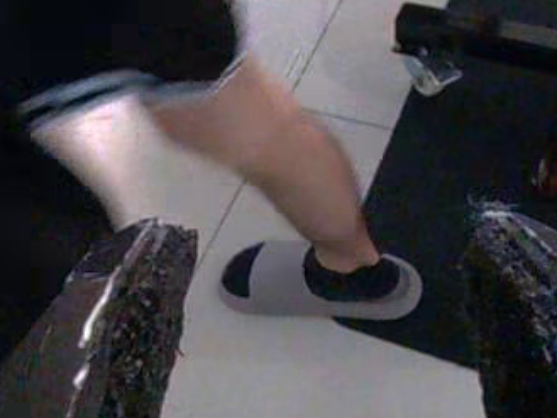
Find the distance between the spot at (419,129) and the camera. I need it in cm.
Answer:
Somewhere near 97.9 cm.
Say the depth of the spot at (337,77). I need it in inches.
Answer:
The depth is 41.6 in.
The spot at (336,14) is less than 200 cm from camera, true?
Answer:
Yep
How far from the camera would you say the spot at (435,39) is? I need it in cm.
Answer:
That's 91.8 cm.
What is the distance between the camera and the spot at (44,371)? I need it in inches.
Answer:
The depth is 2.8 in.
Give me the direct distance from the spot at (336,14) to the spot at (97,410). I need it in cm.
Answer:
Roughly 111.7 cm.
